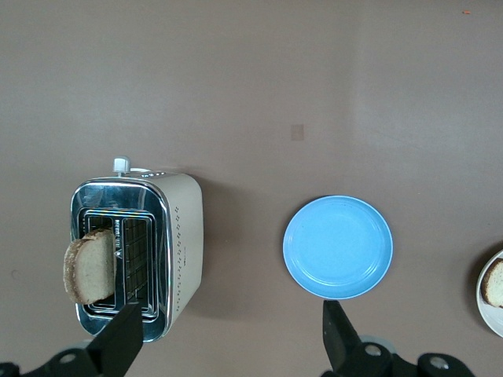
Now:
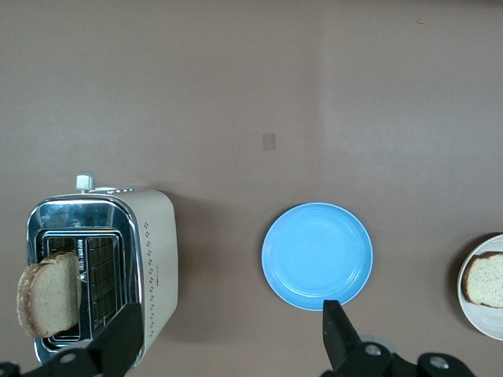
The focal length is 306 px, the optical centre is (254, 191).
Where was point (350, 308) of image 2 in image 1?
[365, 299]
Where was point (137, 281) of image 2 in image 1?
[167, 261]
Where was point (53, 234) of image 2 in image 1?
[94, 213]
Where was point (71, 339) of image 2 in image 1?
[107, 307]
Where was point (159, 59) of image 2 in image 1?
[194, 45]
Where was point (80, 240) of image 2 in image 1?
[117, 220]
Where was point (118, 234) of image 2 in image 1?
[151, 217]
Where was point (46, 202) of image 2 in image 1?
[88, 183]
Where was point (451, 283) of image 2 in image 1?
[470, 284]
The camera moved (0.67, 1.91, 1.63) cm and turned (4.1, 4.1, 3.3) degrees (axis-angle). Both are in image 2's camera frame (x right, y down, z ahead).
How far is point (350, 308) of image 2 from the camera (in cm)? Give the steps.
Same point in image 1: (365, 299)
Lens distortion: small
With the camera's turn undone = (365, 299) rotated by (-4.1, -4.1, -3.3) degrees = (350, 315)
Parallax in y = 315 - 308 = 7 px, too small to triangulate
Depth ≈ 57.4 cm
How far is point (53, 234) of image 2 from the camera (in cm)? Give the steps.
Same point in image 1: (94, 213)
Lens distortion: small
With the camera's turn undone = (94, 213) rotated by (-4.1, -4.1, -3.3) degrees = (66, 247)
Parallax in x = 66 - 53 = 13 px
Pixels from centre = 66 - 254 = -188 px
Depth = (focal length × move right - pixels from centre × move ahead) / parallax = (306 × 0.67 - (-188) × 1.63) / 13 = (205.02 - (-306.44)) / 13 = 511.46 / 13 = 39.3 cm
